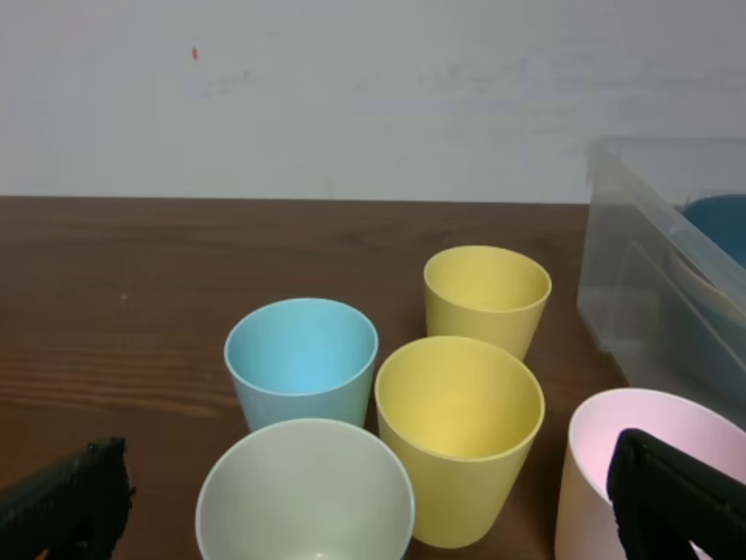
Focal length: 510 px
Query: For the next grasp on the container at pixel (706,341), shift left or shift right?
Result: right
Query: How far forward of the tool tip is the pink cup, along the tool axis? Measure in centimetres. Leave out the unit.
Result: 10.5
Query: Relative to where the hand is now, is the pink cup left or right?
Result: right
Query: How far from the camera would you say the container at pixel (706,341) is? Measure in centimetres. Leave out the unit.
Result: 24.4
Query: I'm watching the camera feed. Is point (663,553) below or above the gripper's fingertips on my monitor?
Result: below
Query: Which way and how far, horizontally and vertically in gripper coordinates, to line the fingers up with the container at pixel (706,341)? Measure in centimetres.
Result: 17.0 right, 6.2 down
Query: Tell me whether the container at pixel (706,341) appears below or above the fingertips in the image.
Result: above
